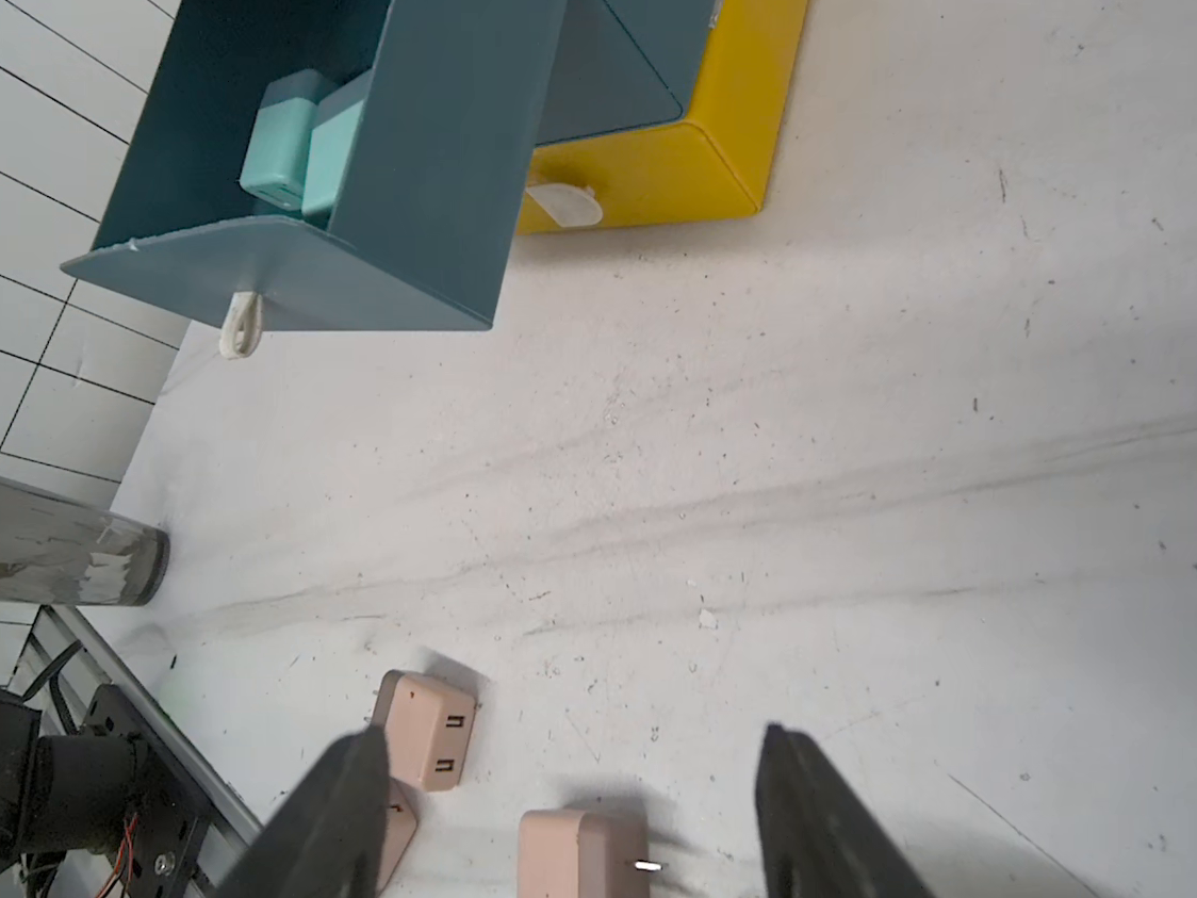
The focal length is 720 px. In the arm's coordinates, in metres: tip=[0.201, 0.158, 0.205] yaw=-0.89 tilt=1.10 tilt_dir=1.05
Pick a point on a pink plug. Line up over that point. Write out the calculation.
Pink plug: at (575, 882)
Spot straight below the gripper: (922, 791)
Offset right in the image ≈ -0.120 m
Offset up in the image ≈ -0.028 m
Image right, in the arm's axes = (cos(yaw), sin(yaw)) = (cos(-0.89), sin(-0.89)) = (0.629, -0.777)
Image up, in the arm's axes = (-sin(yaw), cos(yaw)) = (0.777, 0.629)
Move = offset right × image right + offset up × image up = -0.120 × (0.629, -0.777) + (-0.028) × (0.777, 0.629) = (-0.097, 0.076) m
New position = tip + move = (0.201, 0.158) + (-0.097, 0.076) = (0.104, 0.234) m
Length of the move = √((-0.097)² + 0.076²) = 0.123 m
Already lined up (within 0.02 m)? 0.123 ≥ 0.02, so no
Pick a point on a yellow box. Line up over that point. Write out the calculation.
Yellow box: at (750, 58)
Spot straight below the gripper: (922, 791)
Offset right in the image ≈ 0.000 m
Offset up in the image ≈ 0.268 m
Image right, in the arm's axes = (cos(yaw), sin(yaw)) = (cos(-0.89), sin(-0.89)) = (0.629, -0.777)
Image up, in the arm's axes = (-sin(yaw), cos(yaw)) = (0.777, 0.629)
Move = offset right × image right + offset up × image up = 0.000 × (0.629, -0.777) + 0.268 × (0.777, 0.629) = (0.208, 0.169) m
New position = tip + move = (0.201, 0.158) + (0.208, 0.169) = (0.409, 0.327) m
Length of the move = √(0.208² + 0.169²) = 0.268 m
Already lined up (within 0.02 m)? 0.268 ≥ 0.02, so no
